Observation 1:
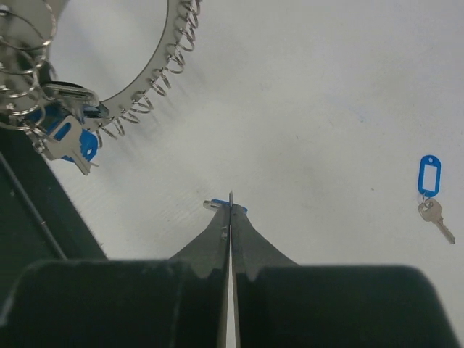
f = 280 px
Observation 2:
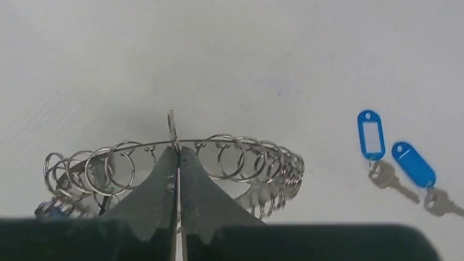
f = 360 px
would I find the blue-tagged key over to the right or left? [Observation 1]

right

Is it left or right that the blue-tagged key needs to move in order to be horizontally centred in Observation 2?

left

